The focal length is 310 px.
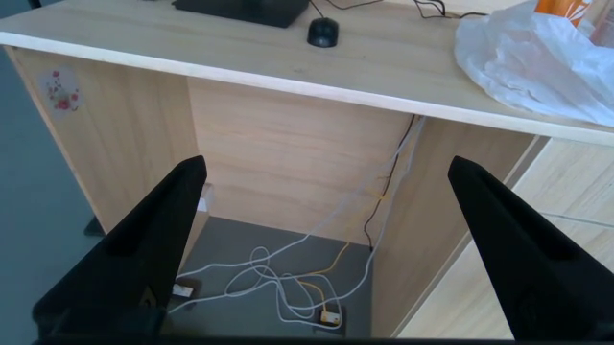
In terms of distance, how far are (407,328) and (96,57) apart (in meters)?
0.881

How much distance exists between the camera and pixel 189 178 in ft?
0.365

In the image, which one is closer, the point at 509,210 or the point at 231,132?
the point at 509,210

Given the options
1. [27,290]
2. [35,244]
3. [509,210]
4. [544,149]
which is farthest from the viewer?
[35,244]

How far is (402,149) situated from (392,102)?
625 millimetres

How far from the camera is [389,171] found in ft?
3.520

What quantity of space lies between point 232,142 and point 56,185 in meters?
0.997

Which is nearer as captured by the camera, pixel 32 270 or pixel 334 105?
pixel 334 105

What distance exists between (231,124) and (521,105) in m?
0.823

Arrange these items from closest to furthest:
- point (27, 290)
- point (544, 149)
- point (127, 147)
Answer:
point (544, 149)
point (127, 147)
point (27, 290)

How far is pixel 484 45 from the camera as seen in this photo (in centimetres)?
46.2

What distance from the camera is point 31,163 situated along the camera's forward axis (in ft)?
4.817

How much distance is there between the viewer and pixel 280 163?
3.686 ft

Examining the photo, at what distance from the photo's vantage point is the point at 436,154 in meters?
0.771

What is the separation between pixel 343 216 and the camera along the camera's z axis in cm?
126.0

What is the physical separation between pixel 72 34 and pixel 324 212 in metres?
0.976

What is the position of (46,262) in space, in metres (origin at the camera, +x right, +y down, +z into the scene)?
(-1.045, 0.338, 1.251)

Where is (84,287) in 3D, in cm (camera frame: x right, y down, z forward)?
(-4.9, 2.4, 6.9)

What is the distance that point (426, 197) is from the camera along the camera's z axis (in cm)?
80.0

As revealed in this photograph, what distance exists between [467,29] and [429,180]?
0.379m

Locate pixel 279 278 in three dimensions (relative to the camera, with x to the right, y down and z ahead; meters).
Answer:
(-0.106, 0.390, 1.219)

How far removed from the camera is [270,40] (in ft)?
1.635

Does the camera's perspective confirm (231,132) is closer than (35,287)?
Yes
